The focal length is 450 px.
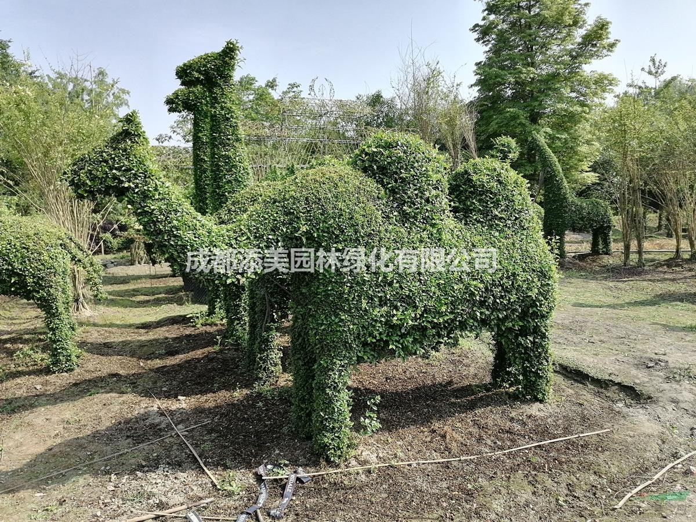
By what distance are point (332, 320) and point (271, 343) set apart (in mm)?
2487

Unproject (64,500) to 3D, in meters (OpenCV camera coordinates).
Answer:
(-2.65, 2.25, 4.19)

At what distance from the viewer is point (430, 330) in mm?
4824

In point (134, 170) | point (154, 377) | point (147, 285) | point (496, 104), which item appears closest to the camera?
point (134, 170)

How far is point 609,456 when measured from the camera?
15.5ft

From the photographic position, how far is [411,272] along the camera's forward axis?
15.3 ft

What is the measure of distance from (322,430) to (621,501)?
111 inches

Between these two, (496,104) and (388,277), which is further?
(496,104)

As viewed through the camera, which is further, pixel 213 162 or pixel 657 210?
pixel 657 210

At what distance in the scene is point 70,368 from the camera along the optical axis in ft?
24.7

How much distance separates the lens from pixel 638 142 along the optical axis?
1400 cm

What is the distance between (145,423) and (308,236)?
347cm

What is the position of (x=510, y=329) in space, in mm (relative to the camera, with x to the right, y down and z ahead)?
(2053, 860, 5648)

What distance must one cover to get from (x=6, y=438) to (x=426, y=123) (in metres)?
13.7

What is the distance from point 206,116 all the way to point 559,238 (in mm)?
12561

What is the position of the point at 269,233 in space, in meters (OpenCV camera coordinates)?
(-0.76, -0.27, 4.37)

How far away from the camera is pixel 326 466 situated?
452 cm

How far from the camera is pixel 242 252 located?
425cm

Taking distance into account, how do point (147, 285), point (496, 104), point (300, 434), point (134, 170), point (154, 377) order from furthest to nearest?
point (496, 104) > point (147, 285) > point (154, 377) > point (300, 434) > point (134, 170)

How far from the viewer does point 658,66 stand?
2477 cm

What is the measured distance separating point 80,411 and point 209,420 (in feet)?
6.25

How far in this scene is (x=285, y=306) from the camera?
602 cm
